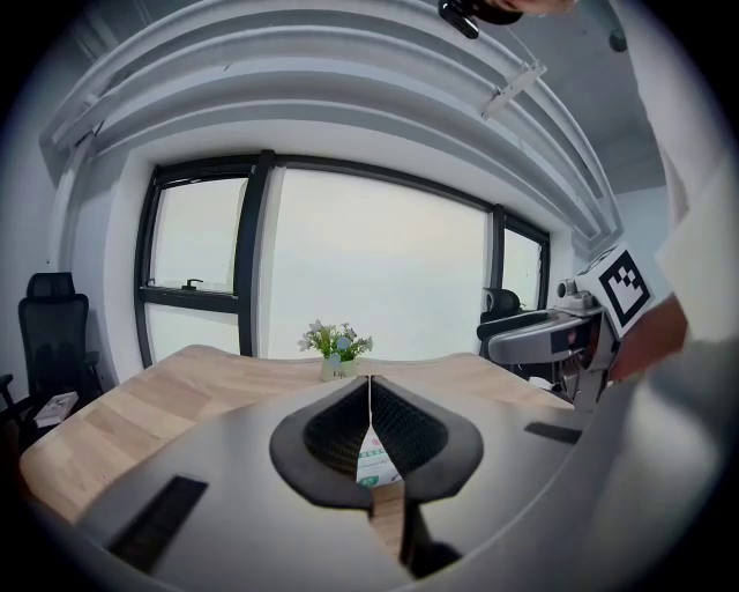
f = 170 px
Operator: What is the distance between the camera and the spot at (337, 343)?
Robot: 0.474 m or so.
Operator: From where this photo was taken, how far away is the spot at (293, 267)?
Robot: About 0.934 m from the camera.
Operator: how far away is the spot at (430, 338) from the spot at (528, 297)
Robot: Estimated: 1.184 m.
Operator: Would you say the spot at (318, 227) is behind the spot at (528, 297), depth-wise, from the camera's view?
Robot: No.
Operator: Would you say the spot at (233, 172) lies more than 1.3 m from where the camera is?
Robot: No.
